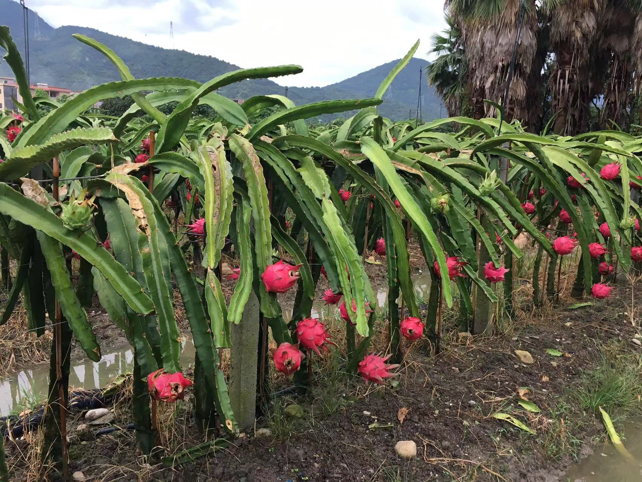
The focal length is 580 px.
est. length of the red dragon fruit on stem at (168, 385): 0.11 meters
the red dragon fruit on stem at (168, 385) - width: 0.07 meters
